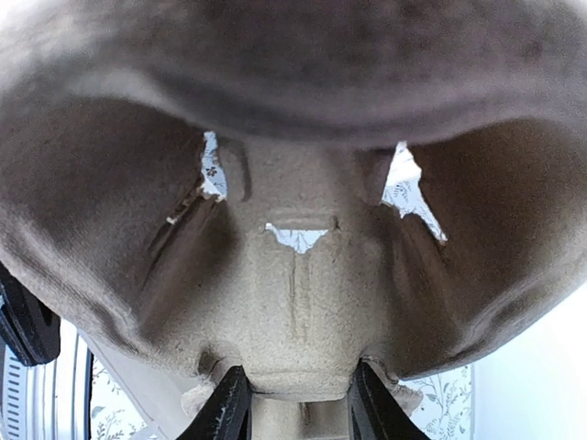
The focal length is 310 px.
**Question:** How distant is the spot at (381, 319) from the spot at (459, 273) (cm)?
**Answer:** Approximately 2.9 centimeters

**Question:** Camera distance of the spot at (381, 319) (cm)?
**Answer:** Approximately 9.1 centimeters

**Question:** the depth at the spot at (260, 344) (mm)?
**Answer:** Approximately 85 millimeters

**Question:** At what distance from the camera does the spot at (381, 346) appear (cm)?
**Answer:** Approximately 8.7 centimeters

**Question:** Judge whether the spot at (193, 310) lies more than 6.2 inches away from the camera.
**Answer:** No

